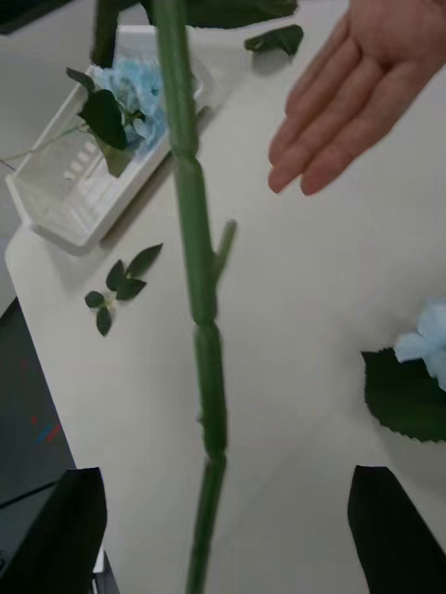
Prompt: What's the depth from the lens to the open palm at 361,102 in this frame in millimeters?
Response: 196

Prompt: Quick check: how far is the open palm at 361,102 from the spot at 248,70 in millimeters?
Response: 467

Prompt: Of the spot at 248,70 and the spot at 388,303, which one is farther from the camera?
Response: spot at 248,70

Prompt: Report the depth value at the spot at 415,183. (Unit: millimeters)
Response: 339

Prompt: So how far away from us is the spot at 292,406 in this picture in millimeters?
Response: 327

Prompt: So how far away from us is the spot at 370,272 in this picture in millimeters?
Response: 332

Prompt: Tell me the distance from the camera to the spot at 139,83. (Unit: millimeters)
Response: 587

